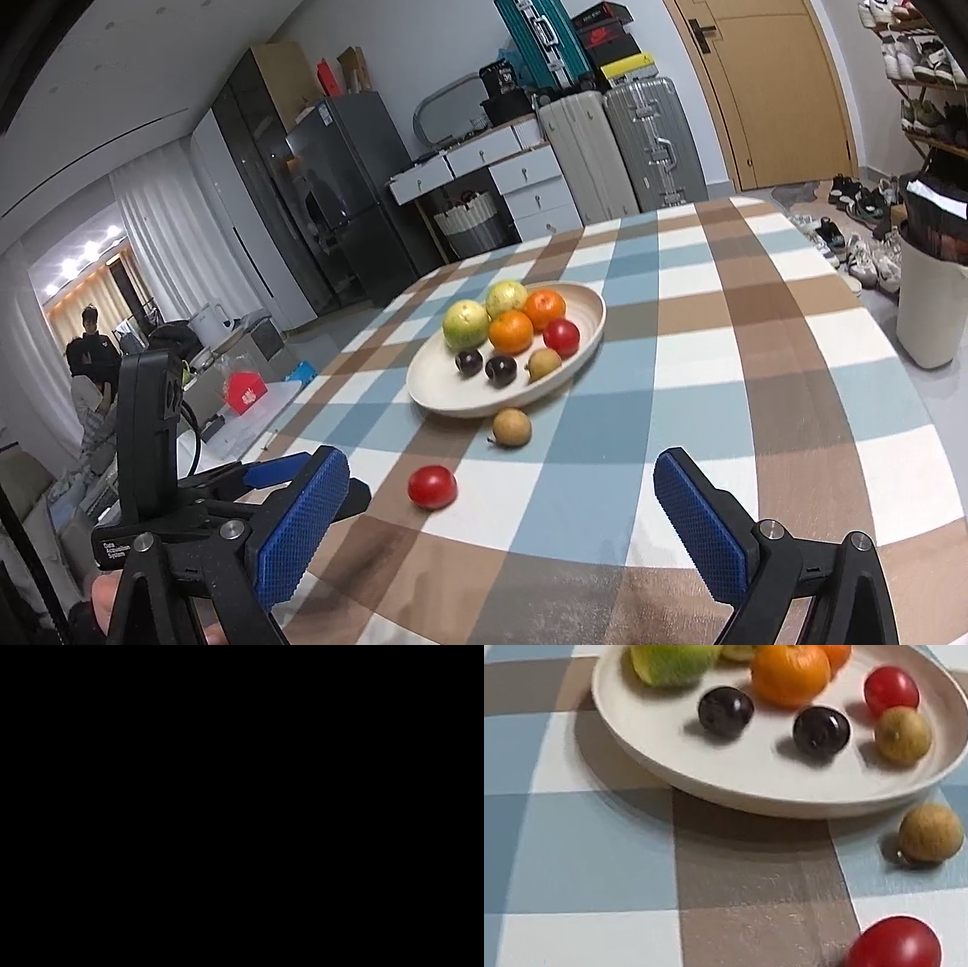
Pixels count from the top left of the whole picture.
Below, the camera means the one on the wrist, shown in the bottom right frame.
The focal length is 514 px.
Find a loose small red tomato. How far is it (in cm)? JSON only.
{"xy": [891, 962], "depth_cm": 18.4}
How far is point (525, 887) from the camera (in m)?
0.211
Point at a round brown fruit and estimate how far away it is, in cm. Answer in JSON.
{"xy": [930, 831], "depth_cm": 24.6}
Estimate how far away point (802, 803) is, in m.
0.232
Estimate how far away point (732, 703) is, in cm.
28.3
